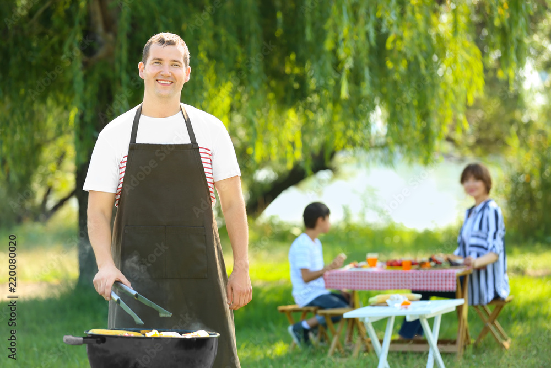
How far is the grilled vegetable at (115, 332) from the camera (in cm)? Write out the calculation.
Endpoints: (88, 331), (142, 334)
Physical size ≈ 20.5 cm
Size in pixels = √((142 - 88)² + (334 - 331)²) = 54 px
Focal length ≈ 1270 px
Depth = focal length × physical size / size in pixels = 1270 × 20.5 / 54 = 482.1 cm
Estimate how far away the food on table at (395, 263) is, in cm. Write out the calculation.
Endpoints: (386, 263), (401, 263)
Physical size ≈ 14.1 cm
Size in pixels = 401 - 386 = 15 px
Depth = focal length × physical size / size in pixels = 1270 × 14.1 / 15 = 1193.8 cm
